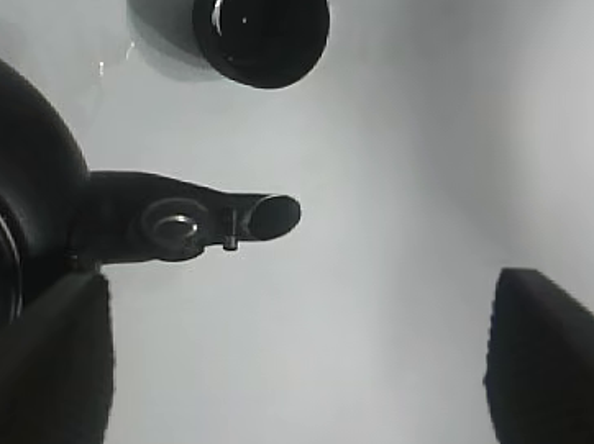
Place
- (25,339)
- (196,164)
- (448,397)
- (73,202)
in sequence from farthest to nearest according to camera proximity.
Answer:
1. (448,397)
2. (196,164)
3. (73,202)
4. (25,339)

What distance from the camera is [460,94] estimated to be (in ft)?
1.17

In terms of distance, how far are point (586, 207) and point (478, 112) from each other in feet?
0.30

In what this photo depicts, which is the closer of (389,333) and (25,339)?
(25,339)

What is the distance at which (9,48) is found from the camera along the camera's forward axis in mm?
268

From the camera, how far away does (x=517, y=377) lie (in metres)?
0.11

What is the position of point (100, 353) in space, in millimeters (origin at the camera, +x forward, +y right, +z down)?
(116, -27, 18)

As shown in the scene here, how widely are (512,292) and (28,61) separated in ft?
0.69

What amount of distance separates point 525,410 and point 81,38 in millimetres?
219

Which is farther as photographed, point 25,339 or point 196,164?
point 196,164

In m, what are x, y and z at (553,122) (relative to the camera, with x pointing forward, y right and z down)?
(0.385, 0.123, -0.048)

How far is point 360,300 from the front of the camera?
1.210 ft

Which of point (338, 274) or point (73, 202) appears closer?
point (73, 202)

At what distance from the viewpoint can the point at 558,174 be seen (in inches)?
15.72

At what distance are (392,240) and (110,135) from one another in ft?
0.45

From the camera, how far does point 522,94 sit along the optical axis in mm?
372

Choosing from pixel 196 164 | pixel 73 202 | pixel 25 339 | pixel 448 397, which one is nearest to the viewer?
pixel 25 339

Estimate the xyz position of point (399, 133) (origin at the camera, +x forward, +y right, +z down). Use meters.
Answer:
(0.345, 0.044, -0.038)

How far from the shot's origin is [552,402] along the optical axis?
101 millimetres

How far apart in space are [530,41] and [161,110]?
17.8 cm

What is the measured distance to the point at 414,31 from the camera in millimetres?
340

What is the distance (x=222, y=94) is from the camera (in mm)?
309

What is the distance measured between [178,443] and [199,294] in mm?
61
